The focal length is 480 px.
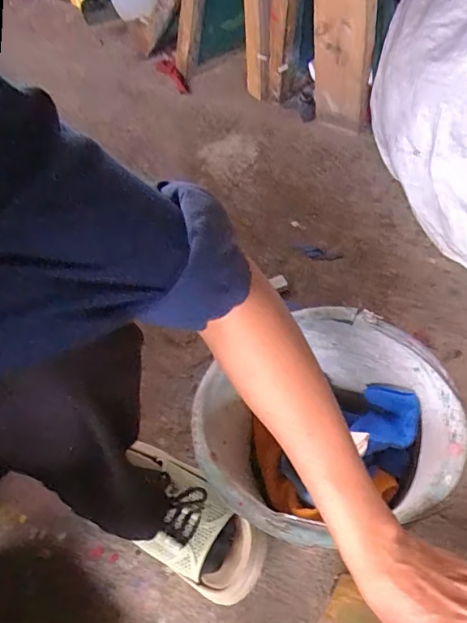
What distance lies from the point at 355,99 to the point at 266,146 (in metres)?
0.192

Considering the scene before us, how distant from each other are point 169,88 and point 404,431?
1.034 m

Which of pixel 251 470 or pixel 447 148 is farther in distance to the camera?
pixel 447 148

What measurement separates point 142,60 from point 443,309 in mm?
1017

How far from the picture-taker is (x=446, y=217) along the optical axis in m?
0.734

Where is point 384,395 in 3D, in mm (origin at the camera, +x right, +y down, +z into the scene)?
(170, 96, 505)

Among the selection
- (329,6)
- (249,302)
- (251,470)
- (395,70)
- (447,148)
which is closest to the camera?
(249,302)

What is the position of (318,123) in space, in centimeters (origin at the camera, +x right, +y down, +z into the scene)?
(18.5, -37.5, 103.3)

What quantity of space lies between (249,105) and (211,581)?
94.6 cm

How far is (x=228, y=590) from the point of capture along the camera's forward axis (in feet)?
1.472

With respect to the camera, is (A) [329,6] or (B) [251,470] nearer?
(B) [251,470]

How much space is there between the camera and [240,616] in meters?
0.473

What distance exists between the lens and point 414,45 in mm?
828

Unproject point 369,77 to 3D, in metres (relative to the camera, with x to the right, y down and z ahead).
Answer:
(0.257, -0.418, 0.913)

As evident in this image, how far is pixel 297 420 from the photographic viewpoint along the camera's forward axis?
12.28 inches

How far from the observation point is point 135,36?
141.1 cm

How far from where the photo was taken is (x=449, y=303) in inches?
27.22

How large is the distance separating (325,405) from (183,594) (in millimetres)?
328

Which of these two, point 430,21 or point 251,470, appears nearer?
point 251,470

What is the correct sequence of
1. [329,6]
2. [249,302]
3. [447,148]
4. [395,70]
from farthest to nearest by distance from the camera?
[329,6]
[395,70]
[447,148]
[249,302]

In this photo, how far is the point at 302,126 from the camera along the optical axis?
1.054 metres

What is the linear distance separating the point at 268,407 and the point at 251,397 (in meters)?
0.013

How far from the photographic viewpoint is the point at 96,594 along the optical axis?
519 millimetres
